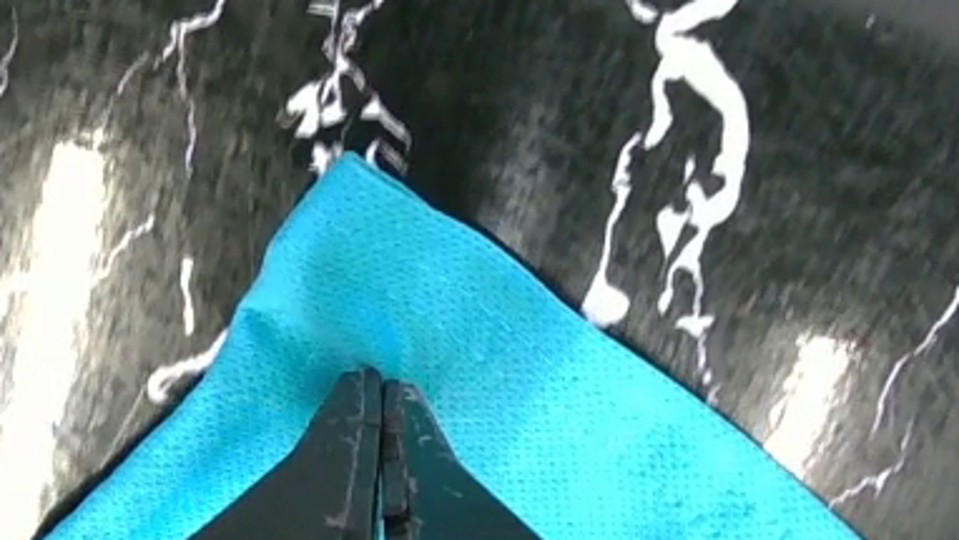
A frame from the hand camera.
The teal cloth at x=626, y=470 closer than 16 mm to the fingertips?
no

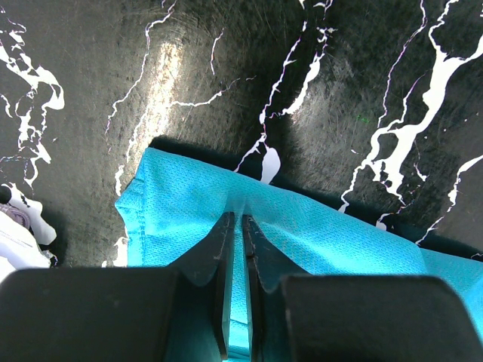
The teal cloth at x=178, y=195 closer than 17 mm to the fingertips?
no

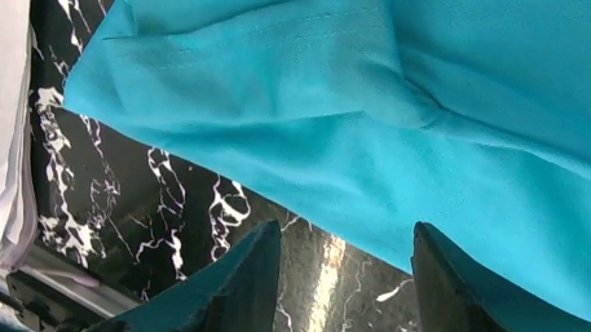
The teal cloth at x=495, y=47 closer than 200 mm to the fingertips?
yes

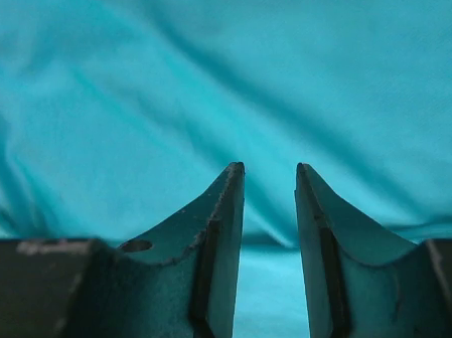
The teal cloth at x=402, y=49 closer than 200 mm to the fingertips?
yes

